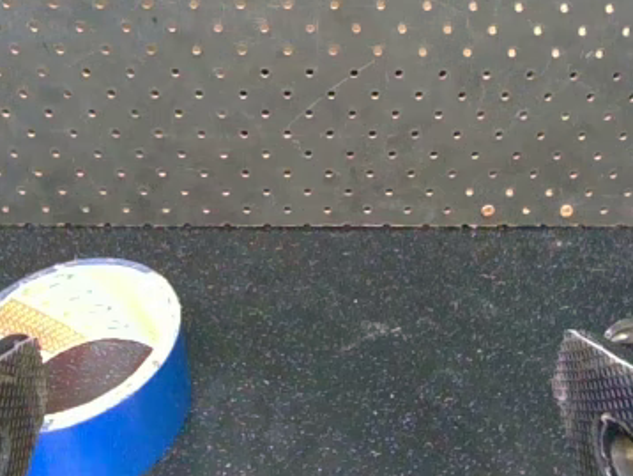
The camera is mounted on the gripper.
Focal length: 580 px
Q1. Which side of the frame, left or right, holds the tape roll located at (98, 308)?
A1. left

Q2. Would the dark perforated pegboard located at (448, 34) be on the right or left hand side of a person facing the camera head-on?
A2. left

